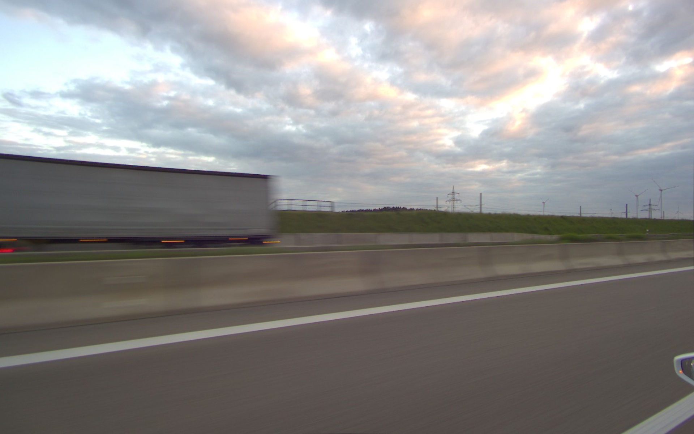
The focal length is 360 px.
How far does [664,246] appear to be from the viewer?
14.5 meters

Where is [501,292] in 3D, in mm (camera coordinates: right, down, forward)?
(3037, 1407, 7135)

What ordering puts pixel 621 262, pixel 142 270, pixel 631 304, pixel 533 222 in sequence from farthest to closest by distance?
pixel 533 222
pixel 621 262
pixel 631 304
pixel 142 270

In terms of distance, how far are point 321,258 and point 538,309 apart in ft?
12.6

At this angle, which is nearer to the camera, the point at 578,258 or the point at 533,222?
the point at 578,258

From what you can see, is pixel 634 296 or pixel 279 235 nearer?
pixel 634 296

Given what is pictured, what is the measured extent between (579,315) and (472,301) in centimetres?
161

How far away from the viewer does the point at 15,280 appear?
4610 mm

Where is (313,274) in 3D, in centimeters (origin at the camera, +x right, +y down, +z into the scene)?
(-68, 98, 664)

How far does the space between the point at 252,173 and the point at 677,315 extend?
16.3m

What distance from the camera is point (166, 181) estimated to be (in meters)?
16.0

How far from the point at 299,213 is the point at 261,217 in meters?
2.07

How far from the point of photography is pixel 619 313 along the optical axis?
18.7 feet

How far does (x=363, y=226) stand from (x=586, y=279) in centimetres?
2535

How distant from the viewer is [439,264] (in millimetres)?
8258

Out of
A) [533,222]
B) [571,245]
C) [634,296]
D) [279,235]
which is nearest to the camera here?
[634,296]

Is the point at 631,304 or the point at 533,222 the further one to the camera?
the point at 533,222

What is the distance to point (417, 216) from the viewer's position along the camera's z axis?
128 feet

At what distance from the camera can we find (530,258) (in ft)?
32.7

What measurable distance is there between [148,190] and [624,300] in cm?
1681

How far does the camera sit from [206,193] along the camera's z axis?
16832mm

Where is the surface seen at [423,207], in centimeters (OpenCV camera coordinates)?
(857, -135, 4133)

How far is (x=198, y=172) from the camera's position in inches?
653
